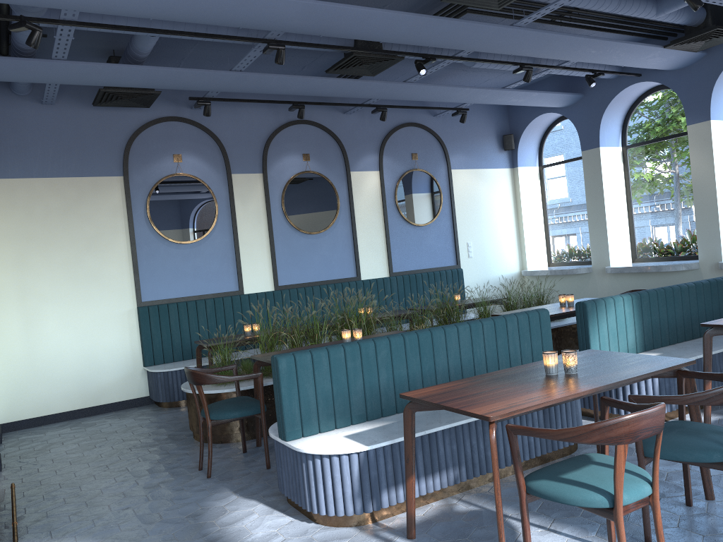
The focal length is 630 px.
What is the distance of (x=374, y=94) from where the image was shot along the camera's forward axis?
744 cm

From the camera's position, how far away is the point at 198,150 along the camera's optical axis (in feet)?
25.3

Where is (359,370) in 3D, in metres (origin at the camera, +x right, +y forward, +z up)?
(-0.01, 3.87, -0.61)

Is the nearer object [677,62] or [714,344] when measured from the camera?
[714,344]

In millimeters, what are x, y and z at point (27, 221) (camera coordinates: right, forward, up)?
(-3606, 6768, 538)

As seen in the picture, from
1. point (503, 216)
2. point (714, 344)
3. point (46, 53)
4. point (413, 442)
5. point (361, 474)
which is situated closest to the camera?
point (413, 442)

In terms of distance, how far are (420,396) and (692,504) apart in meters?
1.59

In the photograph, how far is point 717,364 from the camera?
16.5 ft

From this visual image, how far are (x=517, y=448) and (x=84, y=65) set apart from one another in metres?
5.11

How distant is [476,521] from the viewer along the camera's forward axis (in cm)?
336

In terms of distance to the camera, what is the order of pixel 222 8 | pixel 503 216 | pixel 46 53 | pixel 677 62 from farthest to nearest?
pixel 503 216 → pixel 677 62 → pixel 46 53 → pixel 222 8

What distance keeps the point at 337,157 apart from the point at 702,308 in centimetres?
495

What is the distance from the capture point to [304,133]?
8.44 metres

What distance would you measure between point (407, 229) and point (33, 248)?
4899mm

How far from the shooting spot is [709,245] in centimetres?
757

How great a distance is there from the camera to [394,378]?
157 inches

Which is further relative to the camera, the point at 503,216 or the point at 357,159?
the point at 503,216

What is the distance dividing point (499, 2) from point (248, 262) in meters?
4.43

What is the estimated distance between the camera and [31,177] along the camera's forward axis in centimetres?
680

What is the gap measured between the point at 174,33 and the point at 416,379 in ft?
11.3

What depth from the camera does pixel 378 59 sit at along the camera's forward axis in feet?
21.1

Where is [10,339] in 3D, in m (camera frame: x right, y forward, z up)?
(-3.73, 6.66, -0.73)

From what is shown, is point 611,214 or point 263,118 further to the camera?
point 611,214
